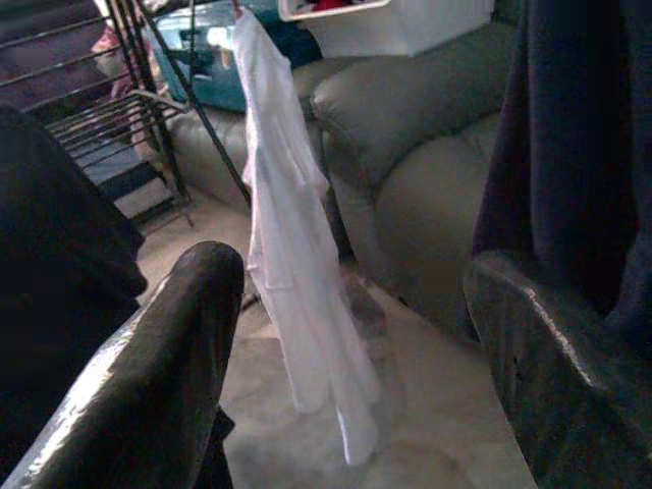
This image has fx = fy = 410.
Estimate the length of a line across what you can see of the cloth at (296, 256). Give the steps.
Physical size ≈ 74.9 cm
Endpoints: (236, 26), (350, 464)
Size in pixels = √((350 - 236)² + (464 - 26)²) = 453 px
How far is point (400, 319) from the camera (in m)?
0.990
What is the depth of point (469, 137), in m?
0.810
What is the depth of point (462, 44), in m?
0.852
